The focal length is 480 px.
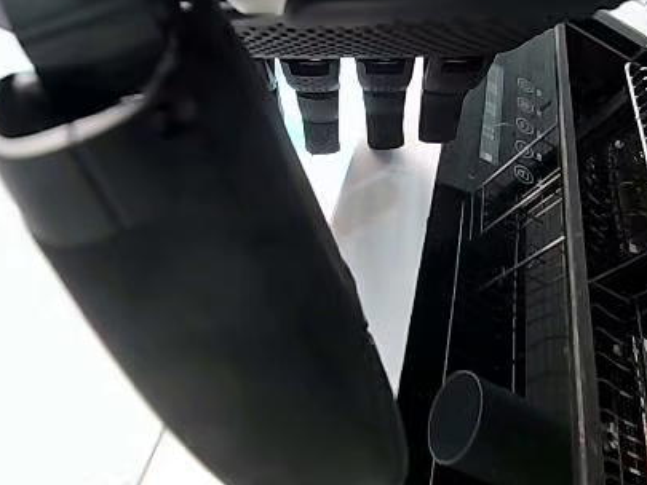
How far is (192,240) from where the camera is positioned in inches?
2.17

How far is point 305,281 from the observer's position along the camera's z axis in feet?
0.21

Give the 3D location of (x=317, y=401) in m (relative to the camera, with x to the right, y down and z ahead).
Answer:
(-0.001, 0.023, 0.071)

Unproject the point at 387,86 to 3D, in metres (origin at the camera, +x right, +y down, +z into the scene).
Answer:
(0.019, -0.047, 0.143)

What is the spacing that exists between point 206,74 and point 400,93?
106mm

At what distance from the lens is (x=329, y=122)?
0.485 feet

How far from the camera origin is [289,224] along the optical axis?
0.06m

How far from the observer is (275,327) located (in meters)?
0.06

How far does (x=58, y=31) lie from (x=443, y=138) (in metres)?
0.12

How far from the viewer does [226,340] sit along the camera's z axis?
6.3 cm

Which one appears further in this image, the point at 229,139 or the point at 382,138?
the point at 382,138

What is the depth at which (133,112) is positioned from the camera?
4.8 cm

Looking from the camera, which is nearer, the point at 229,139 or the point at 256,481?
the point at 229,139

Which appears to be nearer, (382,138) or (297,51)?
(297,51)

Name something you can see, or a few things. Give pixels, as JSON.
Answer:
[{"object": "dark cylinder", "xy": [499, 436]}]

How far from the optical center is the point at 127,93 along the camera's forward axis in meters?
0.05

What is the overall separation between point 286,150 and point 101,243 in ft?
0.08
